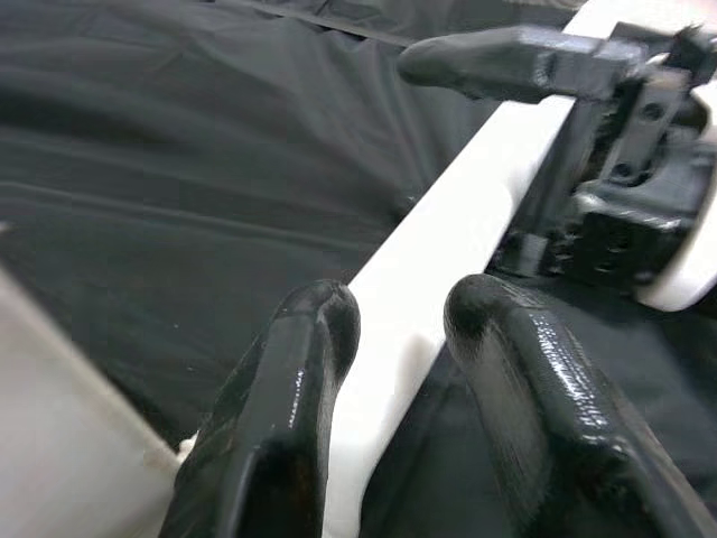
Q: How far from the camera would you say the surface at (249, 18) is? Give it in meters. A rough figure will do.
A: Along the camera's viewing axis, the surface at (249, 18) is 0.33 m out.
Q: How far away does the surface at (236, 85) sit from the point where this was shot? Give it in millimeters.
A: The depth of the surface at (236, 85) is 261 mm.
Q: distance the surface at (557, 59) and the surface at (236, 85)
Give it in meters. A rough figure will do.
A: The segment joining the surface at (557, 59) and the surface at (236, 85) has a length of 0.19 m.
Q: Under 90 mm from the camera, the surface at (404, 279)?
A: No.
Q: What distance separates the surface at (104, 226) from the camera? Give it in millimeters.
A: The estimated depth of the surface at (104, 226) from the camera is 186 mm.
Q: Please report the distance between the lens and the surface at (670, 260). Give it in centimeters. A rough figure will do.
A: Measured from the camera, the surface at (670, 260) is 13 cm away.
